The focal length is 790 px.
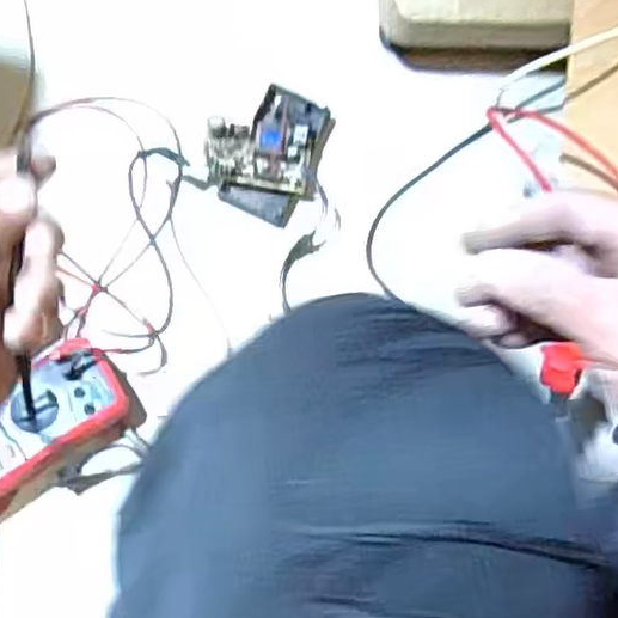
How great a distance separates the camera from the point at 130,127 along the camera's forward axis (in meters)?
0.810

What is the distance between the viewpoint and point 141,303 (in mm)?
786

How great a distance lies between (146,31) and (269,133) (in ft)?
0.590

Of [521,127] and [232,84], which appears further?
[232,84]

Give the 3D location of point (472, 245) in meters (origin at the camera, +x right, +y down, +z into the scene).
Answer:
(0.071, -0.028, 0.359)

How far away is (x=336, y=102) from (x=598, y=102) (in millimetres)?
250

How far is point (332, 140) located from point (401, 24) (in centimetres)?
12.6

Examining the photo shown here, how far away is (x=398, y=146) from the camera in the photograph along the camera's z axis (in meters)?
0.818

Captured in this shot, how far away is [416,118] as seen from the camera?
817mm

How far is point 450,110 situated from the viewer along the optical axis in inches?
31.80

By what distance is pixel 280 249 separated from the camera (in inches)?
32.12

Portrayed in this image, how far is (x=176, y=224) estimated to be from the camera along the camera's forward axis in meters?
0.800

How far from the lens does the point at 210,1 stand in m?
0.829

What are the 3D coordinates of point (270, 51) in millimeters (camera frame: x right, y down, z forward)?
(-41, -265, 829)

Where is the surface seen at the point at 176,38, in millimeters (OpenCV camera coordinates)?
(-140, -281, 827)

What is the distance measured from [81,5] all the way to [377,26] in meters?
0.305

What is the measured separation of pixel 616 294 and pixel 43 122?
65.1 centimetres

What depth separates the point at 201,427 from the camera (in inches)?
9.19

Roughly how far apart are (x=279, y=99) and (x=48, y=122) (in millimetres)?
238

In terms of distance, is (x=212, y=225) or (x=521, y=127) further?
(x=212, y=225)
